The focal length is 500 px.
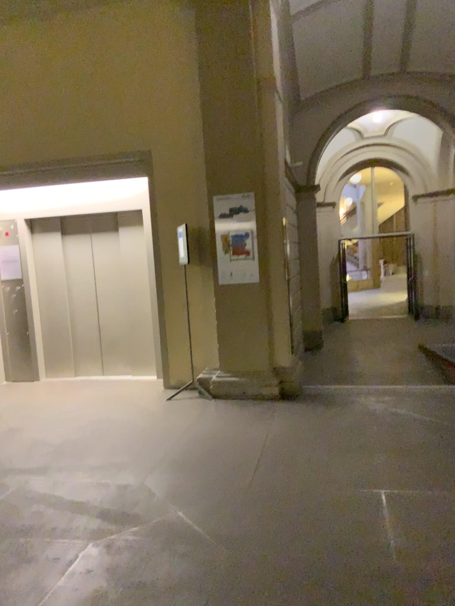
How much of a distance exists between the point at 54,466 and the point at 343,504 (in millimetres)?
2033

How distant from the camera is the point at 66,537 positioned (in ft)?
8.71

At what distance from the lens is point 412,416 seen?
4.11 m

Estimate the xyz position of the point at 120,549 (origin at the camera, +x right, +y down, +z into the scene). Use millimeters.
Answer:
(-527, 1264, 2512)

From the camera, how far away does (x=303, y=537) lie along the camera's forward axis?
251 cm

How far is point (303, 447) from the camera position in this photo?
12.0 feet

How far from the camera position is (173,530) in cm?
265

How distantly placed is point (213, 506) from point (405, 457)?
4.51 feet

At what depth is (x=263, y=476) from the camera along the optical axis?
3.22 metres

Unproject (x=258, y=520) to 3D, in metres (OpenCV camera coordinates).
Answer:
(0.17, 1.20, 2.69)

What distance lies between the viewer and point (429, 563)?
2.26 m

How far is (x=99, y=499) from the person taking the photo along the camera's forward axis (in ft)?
10.0

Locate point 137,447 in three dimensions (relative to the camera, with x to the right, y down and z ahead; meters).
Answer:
(-0.68, 1.16, 3.85)

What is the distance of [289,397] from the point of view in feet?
16.1
